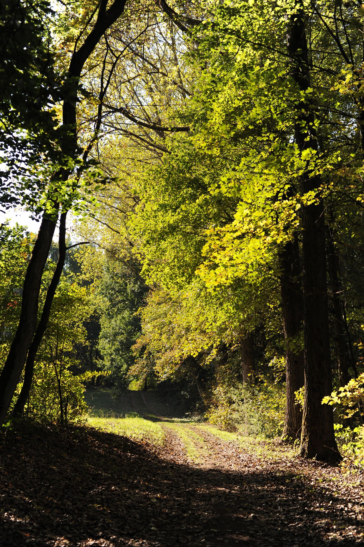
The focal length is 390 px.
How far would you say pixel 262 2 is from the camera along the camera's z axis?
7719 millimetres

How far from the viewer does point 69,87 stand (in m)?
3.87

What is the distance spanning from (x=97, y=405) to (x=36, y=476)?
26.3 meters

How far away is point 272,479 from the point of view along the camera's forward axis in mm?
7699

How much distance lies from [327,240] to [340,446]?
524 centimetres

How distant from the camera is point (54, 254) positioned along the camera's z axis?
70562 mm

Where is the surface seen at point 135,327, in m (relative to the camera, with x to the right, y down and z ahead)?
(-4.83, 5.64, 40.22)

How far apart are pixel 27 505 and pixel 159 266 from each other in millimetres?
8776

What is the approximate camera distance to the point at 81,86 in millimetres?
4539

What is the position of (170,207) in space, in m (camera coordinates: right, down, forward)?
(-0.37, -2.08, 12.19)

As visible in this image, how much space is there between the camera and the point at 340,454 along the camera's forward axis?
26.9 feet

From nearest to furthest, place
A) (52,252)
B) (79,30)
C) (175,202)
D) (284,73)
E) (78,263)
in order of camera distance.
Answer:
(284,73) < (79,30) < (175,202) < (78,263) < (52,252)

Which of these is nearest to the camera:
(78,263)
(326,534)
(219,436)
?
(326,534)

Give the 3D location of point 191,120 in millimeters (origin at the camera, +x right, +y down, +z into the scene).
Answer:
(298, -4933, 12445)

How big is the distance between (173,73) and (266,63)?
7.49m

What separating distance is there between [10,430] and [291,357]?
7.68 metres

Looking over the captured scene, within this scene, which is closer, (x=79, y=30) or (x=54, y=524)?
(x=54, y=524)

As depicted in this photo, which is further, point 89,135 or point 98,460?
point 89,135

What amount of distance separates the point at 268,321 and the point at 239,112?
320 inches

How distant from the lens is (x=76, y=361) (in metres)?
11.7

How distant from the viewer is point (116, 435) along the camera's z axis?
40.7 feet

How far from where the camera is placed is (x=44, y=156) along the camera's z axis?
28.5 ft
